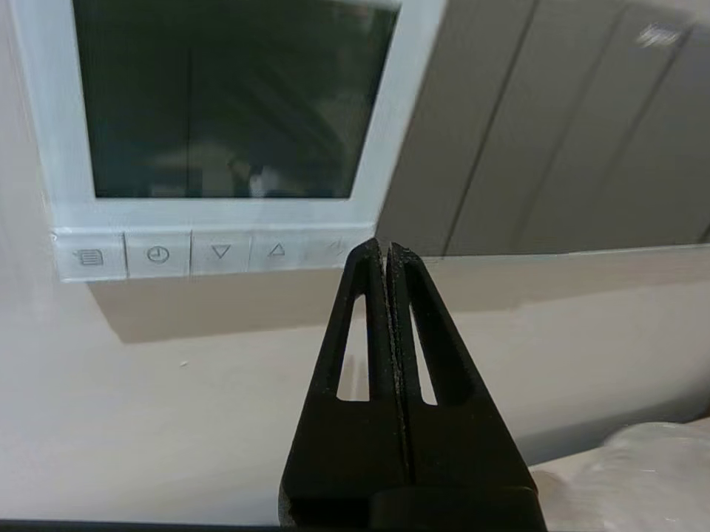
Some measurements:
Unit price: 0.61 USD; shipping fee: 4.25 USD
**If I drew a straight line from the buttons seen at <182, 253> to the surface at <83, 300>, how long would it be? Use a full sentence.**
The estimated distance from the surface at <83, 300> to the buttons seen at <182, 253> is 0.047 m.

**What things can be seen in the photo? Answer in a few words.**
White device with screen, grey ridged panel, black gripper, clear crinkled item

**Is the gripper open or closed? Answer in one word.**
Closed

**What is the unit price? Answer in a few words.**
0.61 USD

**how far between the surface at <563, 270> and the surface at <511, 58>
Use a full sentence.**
The segment joining the surface at <563, 270> and the surface at <511, 58> has a length of 0.135 m.

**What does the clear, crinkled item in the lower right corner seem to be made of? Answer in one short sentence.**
It seems to be made of thin, clear plastic.

